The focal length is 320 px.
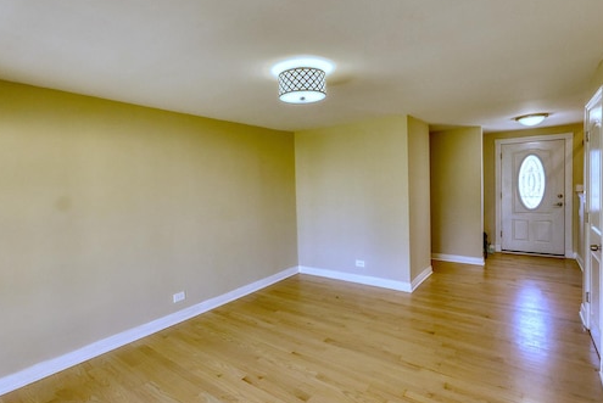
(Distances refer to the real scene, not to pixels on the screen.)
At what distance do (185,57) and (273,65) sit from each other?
1.91 ft

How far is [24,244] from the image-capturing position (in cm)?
243

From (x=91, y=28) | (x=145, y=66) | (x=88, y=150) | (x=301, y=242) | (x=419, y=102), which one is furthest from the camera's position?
(x=301, y=242)

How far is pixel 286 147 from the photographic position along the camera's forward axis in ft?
16.9

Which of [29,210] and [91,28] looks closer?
[91,28]

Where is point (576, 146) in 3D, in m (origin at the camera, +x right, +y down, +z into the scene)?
(4.69, -0.94, 5.79)

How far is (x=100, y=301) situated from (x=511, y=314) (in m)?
4.18

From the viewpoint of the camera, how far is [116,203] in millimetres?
3027

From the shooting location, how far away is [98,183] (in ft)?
9.48

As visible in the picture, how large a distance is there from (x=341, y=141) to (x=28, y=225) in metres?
3.76

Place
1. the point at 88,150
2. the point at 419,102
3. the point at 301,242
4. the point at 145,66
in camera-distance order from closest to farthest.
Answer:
the point at 145,66 → the point at 88,150 → the point at 419,102 → the point at 301,242

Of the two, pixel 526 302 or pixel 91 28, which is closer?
pixel 91 28

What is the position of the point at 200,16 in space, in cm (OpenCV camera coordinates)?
(-51, -92, 158)

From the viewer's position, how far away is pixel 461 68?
2.48m

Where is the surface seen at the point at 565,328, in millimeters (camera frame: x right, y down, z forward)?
(2546, 1227, 3260)

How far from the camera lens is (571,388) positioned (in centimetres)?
233

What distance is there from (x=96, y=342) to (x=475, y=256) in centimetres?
557

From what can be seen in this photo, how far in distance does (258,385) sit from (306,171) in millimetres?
3370

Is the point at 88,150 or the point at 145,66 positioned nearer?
the point at 145,66

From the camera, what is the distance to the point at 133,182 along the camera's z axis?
10.4 ft

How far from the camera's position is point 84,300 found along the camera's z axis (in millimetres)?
2784

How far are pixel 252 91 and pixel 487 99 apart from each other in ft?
8.10

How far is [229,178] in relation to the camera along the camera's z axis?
4.19 metres
